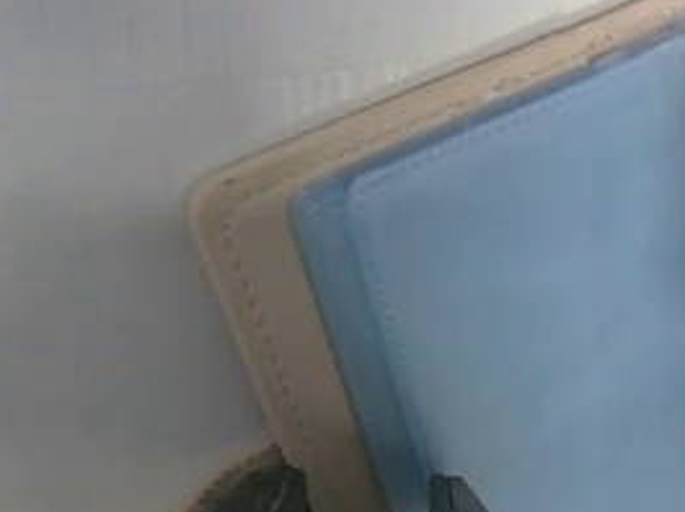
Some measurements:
* **camera range to point (484, 89):** 139mm
* **distance from point (652, 195) to point (484, 89):** 33mm
* **point (546, 19) depth:** 140mm
* **point (546, 19) → point (507, 122) length:** 15mm
